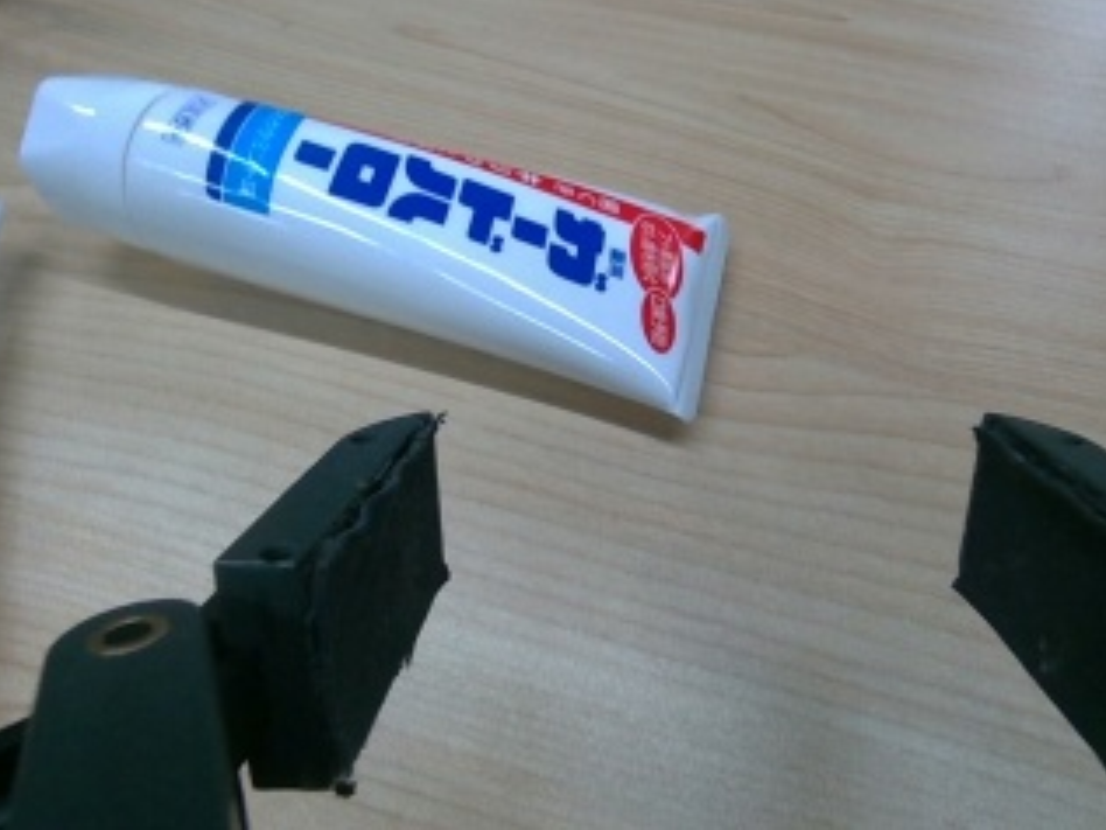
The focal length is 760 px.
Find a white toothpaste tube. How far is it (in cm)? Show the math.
Location: (537, 267)
Edge pixels: (24, 150), (710, 319)
Size in pixels = sqrt((710 - 24)**2 + (319 - 150)**2) = 707 px
Real size ~ 15.3 cm
Depth = focal length * real size / size in pixels = 760 * 15.3 / 707 = 16.4 cm
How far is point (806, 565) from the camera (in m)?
0.152
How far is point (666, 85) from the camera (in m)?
0.238
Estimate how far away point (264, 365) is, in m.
0.174
